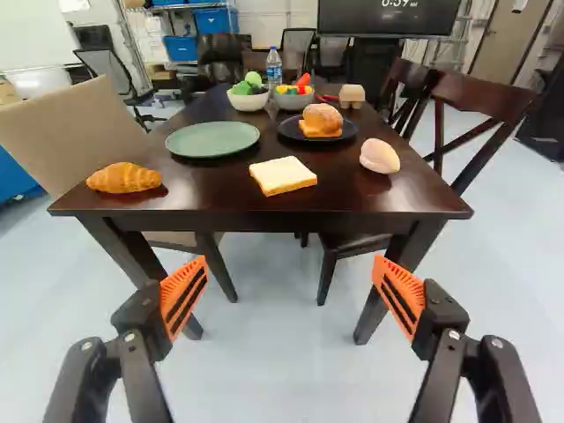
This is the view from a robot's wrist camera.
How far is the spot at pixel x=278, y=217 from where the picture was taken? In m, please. 0.38
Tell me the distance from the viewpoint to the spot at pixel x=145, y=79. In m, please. 3.52
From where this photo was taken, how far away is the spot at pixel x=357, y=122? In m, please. 0.73
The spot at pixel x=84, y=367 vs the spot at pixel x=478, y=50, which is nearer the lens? spot at pixel x=84, y=367
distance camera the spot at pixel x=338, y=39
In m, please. 3.05
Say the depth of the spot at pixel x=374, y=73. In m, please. 2.91
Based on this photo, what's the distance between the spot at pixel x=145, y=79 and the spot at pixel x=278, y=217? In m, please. 4.65
